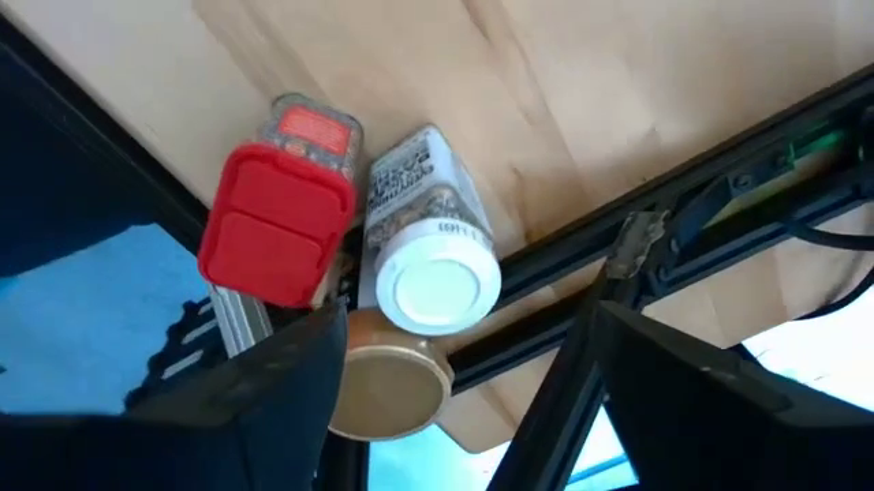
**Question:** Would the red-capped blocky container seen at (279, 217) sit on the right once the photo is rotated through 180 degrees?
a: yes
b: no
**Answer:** a: yes

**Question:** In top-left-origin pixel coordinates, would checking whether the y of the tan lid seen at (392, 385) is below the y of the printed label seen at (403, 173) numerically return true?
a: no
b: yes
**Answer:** a: no

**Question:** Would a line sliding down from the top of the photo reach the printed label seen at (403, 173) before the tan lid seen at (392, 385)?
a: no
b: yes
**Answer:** b: yes

